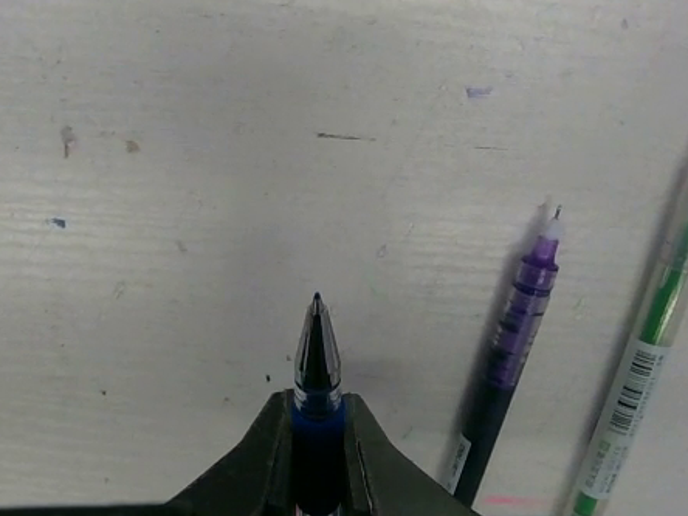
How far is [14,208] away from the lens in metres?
0.15

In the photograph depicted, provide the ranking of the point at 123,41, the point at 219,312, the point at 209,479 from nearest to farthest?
the point at 209,479 < the point at 123,41 < the point at 219,312

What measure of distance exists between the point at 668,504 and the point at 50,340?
18.4 cm

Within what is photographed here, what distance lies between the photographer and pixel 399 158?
145mm

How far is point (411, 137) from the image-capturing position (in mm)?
144

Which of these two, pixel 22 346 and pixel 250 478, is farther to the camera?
pixel 22 346

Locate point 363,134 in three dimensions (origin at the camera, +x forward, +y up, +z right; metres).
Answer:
(0.144, 0.028, 0.004)

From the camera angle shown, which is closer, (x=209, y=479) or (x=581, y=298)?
(x=209, y=479)

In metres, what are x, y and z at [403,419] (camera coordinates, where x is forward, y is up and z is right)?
(0.167, -0.045, 0.017)

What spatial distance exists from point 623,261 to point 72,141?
5.39 inches

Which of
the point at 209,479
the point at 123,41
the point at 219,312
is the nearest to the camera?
the point at 209,479

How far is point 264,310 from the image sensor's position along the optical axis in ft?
0.51

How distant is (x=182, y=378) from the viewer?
162 millimetres

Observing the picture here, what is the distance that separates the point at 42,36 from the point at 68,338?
2.91 inches

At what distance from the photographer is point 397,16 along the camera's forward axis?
0.14 metres

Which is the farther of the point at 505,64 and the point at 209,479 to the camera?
the point at 505,64

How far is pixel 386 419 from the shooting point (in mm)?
167

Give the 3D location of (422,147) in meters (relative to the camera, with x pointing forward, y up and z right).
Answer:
(0.145, 0.025, 0.018)

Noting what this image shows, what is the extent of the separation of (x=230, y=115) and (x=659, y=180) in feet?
0.34

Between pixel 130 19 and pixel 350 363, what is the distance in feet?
0.32

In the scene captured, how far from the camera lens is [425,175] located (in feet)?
0.48

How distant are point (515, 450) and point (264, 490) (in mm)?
107

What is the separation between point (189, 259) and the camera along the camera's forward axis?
152 millimetres
